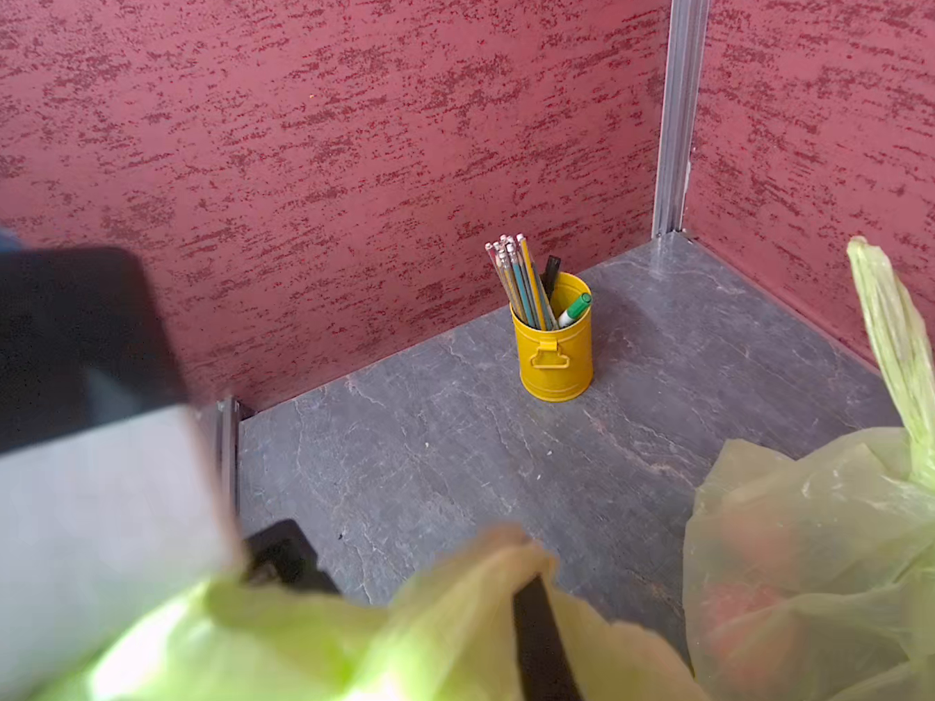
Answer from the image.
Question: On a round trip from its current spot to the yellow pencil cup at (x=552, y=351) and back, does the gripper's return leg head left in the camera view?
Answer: yes

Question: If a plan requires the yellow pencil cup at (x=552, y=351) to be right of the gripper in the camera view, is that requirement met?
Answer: yes

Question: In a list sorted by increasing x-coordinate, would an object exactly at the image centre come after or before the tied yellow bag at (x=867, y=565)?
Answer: before

